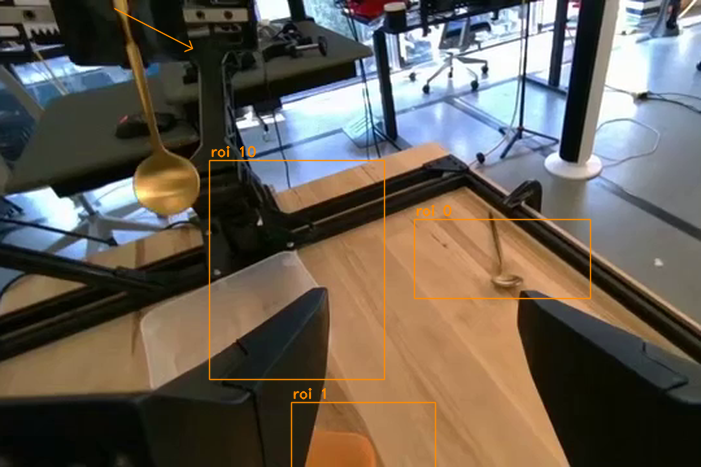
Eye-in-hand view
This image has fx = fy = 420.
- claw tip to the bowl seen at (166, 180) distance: 23.3 cm.
